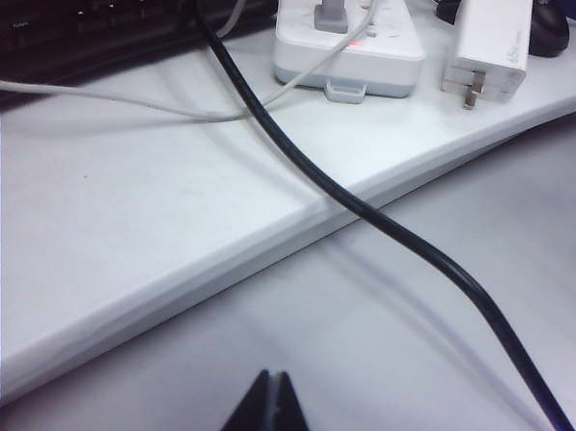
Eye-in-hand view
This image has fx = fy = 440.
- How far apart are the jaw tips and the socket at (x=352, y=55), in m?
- 0.203 m
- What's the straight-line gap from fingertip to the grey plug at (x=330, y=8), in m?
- 0.224 m
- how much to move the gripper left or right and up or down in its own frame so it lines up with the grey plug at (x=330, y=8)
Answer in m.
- Right by 0.015 m / up by 0.053 m
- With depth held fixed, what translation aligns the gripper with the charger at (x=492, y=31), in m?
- Right by 0.115 m / up by 0.039 m
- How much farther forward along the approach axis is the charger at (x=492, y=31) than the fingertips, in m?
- 0.224 m
